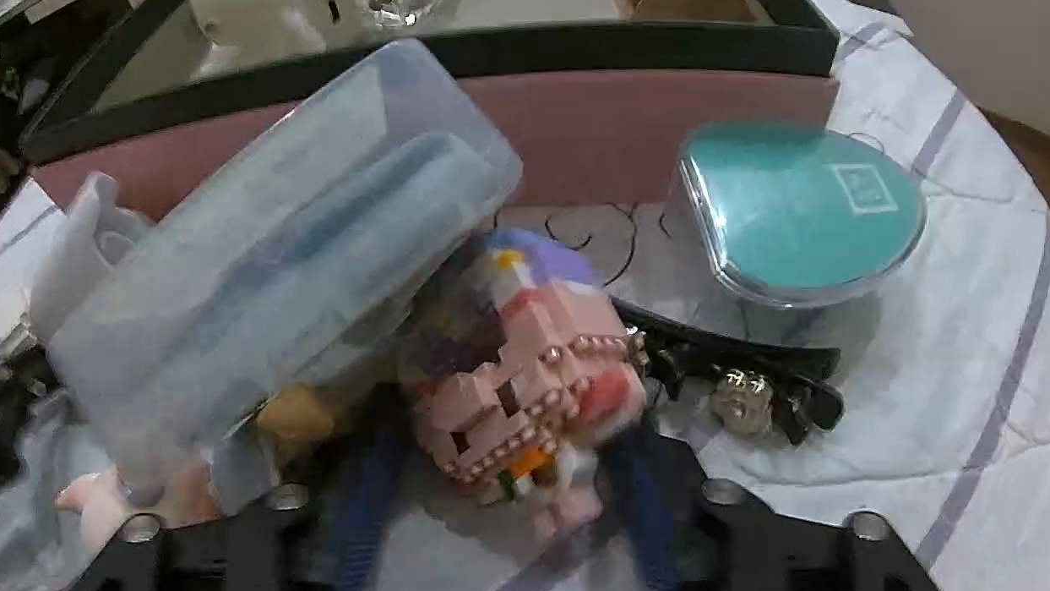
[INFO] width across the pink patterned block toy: 0.047 meters.
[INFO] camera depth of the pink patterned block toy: 0.090 meters.
